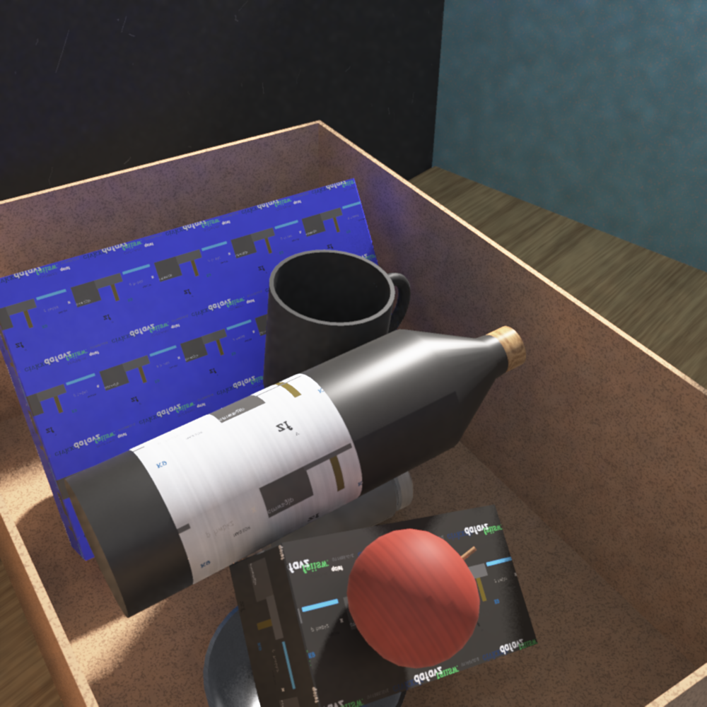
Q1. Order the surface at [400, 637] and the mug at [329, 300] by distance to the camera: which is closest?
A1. the surface at [400, 637]

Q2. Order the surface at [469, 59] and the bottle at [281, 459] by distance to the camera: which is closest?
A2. the bottle at [281, 459]

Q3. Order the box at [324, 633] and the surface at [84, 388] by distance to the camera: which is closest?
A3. the box at [324, 633]

